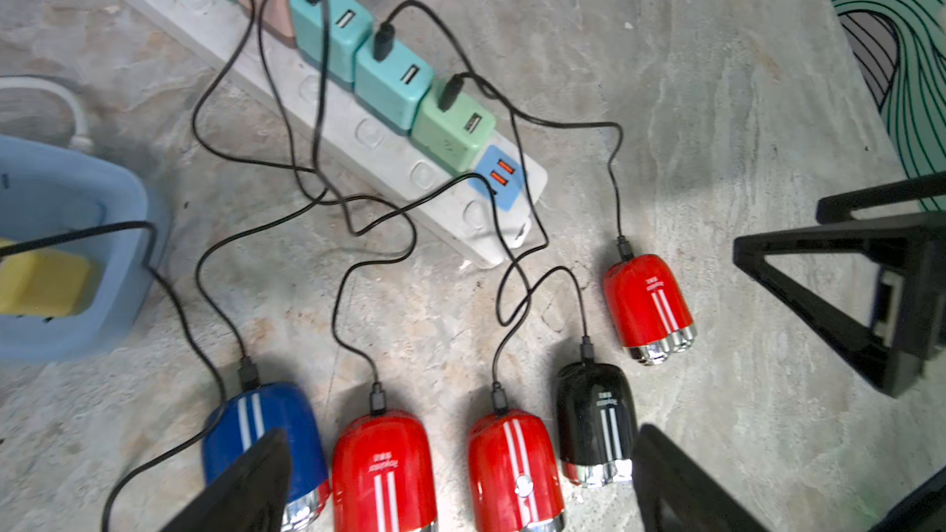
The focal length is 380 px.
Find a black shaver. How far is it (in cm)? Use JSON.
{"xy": [597, 418], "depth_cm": 23.9}
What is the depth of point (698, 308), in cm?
31.4
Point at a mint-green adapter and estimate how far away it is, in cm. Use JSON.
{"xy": [455, 127], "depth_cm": 20.8}
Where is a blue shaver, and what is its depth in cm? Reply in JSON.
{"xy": [279, 407], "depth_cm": 20.1}
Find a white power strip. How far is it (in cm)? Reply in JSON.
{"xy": [374, 138], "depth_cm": 23.9}
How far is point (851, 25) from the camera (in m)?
0.464
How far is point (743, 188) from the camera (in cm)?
35.5
